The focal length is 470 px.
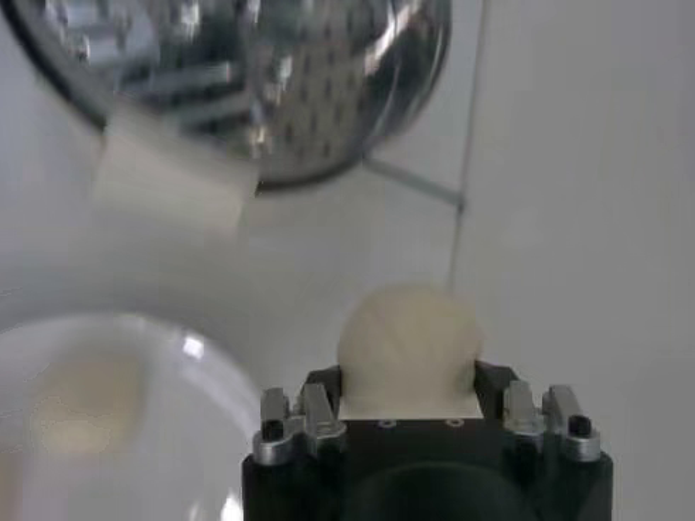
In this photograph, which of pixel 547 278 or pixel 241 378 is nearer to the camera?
pixel 241 378

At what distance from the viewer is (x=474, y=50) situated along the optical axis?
67.0 centimetres

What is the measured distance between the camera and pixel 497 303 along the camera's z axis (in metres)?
0.62

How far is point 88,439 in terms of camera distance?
406 millimetres

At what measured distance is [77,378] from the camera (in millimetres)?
405

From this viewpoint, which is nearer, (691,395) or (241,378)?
(241,378)

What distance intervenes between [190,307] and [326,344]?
5.71 inches

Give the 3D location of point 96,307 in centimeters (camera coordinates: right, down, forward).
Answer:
(-21.9, 4.2, 42.7)

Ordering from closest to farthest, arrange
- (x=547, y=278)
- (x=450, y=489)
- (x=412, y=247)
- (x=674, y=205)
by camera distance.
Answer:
(x=450, y=489), (x=412, y=247), (x=547, y=278), (x=674, y=205)

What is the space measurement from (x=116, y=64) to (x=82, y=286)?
20.0 cm

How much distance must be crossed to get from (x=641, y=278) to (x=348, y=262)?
55.5cm

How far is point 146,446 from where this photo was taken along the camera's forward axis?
16.65 inches

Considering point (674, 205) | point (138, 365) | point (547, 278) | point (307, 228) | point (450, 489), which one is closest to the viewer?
point (450, 489)

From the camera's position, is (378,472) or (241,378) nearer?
(378,472)

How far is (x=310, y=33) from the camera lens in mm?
385

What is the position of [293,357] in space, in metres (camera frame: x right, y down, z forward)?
(-0.055, 0.102, 0.495)

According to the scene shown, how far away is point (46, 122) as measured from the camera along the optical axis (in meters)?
0.43

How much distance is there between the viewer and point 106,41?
0.32 meters

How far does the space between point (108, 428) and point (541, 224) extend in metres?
0.60

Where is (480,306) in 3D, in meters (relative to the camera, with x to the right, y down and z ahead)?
(0.178, 0.061, 0.607)

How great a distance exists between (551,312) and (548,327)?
0.079 ft

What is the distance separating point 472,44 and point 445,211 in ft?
0.87

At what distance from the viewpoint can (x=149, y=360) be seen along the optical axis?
0.43 m
